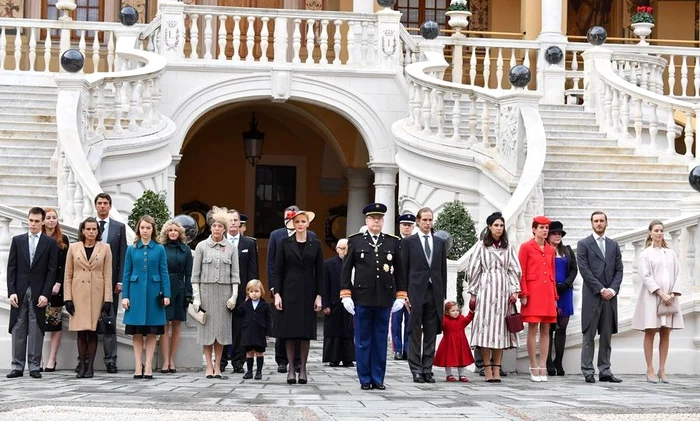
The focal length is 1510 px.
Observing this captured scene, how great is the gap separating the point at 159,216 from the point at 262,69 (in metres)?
5.00

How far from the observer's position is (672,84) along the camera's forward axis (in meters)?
23.6

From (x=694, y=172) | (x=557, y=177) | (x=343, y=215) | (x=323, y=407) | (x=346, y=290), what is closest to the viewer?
(x=323, y=407)

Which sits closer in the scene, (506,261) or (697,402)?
(697,402)

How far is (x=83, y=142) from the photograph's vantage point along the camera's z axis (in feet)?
59.3

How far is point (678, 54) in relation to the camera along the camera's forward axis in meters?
24.6

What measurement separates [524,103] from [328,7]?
8905 millimetres

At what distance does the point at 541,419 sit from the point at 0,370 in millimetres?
6593

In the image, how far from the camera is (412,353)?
44.2ft

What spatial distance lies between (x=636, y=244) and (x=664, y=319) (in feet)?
4.42

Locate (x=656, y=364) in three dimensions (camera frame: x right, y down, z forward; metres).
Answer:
(3.03, 1.52, 14.94)

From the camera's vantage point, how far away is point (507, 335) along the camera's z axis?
13609 millimetres

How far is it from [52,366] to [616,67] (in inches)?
469

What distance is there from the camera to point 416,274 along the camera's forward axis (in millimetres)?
13625

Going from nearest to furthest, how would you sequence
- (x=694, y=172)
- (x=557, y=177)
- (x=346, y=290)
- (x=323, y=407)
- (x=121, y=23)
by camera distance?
(x=323, y=407) → (x=346, y=290) → (x=694, y=172) → (x=557, y=177) → (x=121, y=23)

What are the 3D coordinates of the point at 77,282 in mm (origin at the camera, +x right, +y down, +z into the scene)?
(-2472, 653, 13688)

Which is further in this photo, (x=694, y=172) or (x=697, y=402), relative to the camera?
(x=694, y=172)

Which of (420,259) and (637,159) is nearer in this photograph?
(420,259)

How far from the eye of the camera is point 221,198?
2811 cm

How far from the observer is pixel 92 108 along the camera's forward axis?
61.5ft

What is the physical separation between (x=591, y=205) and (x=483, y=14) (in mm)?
10869

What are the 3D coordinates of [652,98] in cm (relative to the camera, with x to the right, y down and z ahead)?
(403, -149, 2009)

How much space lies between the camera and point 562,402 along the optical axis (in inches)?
439
